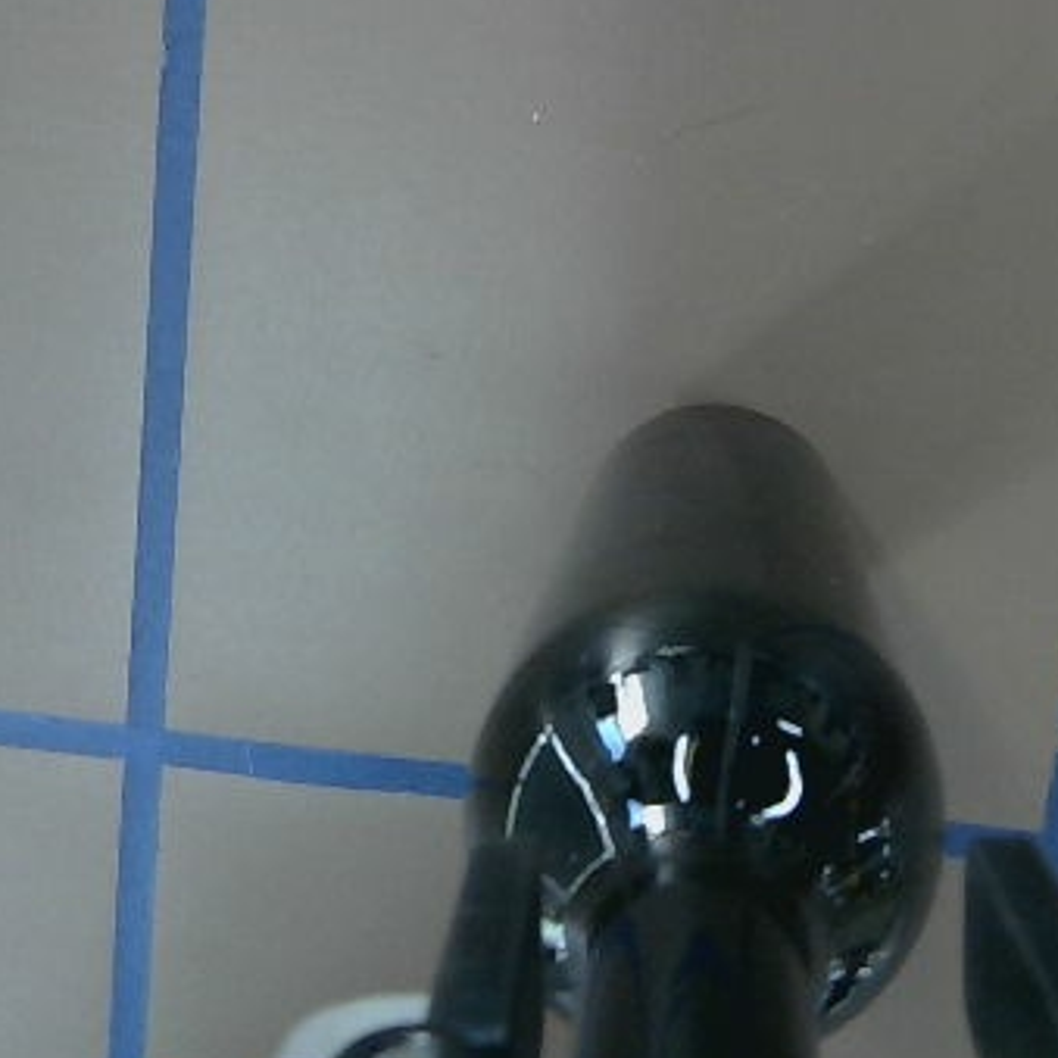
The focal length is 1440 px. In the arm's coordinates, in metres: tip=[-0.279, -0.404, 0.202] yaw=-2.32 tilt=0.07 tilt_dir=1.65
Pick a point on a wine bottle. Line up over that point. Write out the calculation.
Wine bottle: pixel (710, 747)
Spot straight below the gripper: (750, 922)
Error right in the image ≈ -0.004 m
Error up in the image ≈ 0.006 m
Image right, in the arm's axes = (cos(yaw), sin(yaw)) = (cos(-2.32), sin(-2.32)) = (-0.681, -0.732)
Image up, in the arm's axes = (-sin(yaw), cos(yaw)) = (0.732, -0.681)
Move = error right × image right + error up × image up = -0.004 × (-0.681, -0.732) + 0.006 × (0.732, -0.681) = (0.007, -0.001) m
Target = tip + move = (-0.279, -0.404) + (0.007, -0.001) = (-0.272, -0.405) m
Length of the move = √(0.007² + (-0.001)²) = 0.007 m
Lined up before moving (within 0.02 m)? 0.007 < 0.02, so yes
